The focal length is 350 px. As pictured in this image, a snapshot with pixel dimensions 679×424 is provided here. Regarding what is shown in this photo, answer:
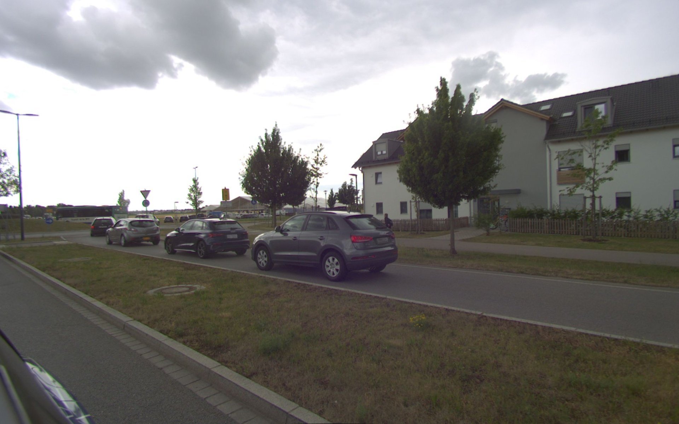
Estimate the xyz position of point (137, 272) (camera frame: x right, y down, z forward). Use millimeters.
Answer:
(-4967, 1525, 8919)

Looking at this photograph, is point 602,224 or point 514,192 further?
point 514,192

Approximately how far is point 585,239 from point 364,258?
1565 cm

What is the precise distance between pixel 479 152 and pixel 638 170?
1501 cm

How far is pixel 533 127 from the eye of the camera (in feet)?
82.1

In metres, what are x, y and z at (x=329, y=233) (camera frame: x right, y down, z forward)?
(-0.10, 0.49, 7.94)

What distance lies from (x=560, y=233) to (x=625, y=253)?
7536 mm

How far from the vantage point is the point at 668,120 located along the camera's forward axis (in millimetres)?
19836

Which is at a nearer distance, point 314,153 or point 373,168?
point 314,153

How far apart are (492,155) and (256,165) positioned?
42.6ft

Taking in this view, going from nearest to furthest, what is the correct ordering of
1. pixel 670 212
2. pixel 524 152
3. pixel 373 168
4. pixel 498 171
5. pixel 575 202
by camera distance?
pixel 498 171
pixel 670 212
pixel 575 202
pixel 524 152
pixel 373 168

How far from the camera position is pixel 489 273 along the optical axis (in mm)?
8326

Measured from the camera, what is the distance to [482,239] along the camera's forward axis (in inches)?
786

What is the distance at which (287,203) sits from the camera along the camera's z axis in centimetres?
2259

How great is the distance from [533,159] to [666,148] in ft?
22.5

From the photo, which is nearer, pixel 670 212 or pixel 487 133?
pixel 487 133

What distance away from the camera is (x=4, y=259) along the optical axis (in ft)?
44.5

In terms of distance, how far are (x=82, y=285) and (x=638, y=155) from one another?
27.7 meters

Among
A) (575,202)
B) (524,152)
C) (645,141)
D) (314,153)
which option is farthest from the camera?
(314,153)

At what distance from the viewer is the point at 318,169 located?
98.7ft

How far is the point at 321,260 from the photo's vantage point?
8.03 m

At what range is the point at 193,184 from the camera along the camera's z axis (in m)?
37.5

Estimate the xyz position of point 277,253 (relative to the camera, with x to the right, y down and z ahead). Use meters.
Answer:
(-1.49, 1.10, 9.22)
